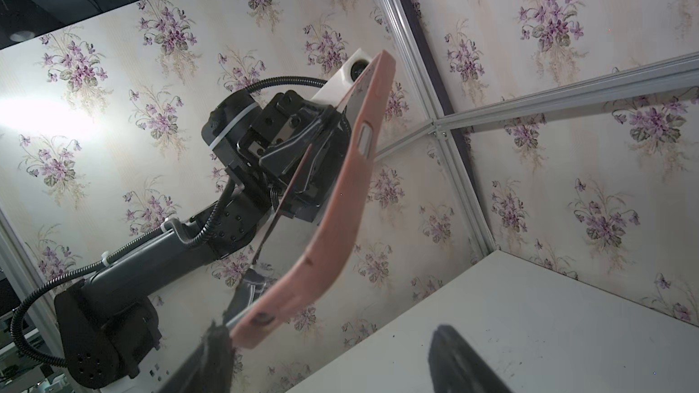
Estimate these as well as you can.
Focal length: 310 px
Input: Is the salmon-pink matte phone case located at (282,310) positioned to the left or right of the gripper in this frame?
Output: It's left for the salmon-pink matte phone case located at (282,310).
